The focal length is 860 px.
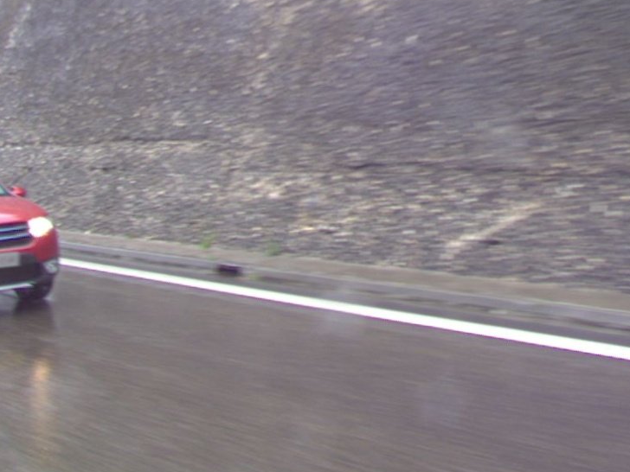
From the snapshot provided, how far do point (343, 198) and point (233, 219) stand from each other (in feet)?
6.74

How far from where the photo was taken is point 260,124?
12.1 m

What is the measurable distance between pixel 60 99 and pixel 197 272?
7110 mm

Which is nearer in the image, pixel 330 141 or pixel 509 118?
pixel 509 118

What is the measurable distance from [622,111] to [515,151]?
3.87ft

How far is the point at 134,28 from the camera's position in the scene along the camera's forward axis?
15.5 meters

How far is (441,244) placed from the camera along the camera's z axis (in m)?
9.25

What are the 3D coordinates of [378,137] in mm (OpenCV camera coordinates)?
(766, -1133, 10200)

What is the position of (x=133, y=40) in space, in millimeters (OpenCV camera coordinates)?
(-3152, -3339, 15300)

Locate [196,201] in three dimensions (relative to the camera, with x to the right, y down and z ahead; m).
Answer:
(-1.69, -0.50, 12.76)

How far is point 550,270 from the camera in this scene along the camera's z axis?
26.8 ft

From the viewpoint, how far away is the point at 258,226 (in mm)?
11577

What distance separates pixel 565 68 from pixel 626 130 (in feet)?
3.17

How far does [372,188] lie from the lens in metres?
10.2

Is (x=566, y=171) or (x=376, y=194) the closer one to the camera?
(x=566, y=171)

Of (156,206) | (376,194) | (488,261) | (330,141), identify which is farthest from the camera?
(156,206)

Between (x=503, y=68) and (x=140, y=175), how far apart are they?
23.0ft

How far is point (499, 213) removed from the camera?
874cm

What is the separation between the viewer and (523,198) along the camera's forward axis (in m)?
8.56

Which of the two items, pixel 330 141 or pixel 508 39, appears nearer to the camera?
pixel 508 39

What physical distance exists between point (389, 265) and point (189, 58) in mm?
5785

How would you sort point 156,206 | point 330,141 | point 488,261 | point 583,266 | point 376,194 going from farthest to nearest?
1. point 156,206
2. point 330,141
3. point 376,194
4. point 488,261
5. point 583,266

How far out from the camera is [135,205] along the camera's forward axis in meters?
14.2
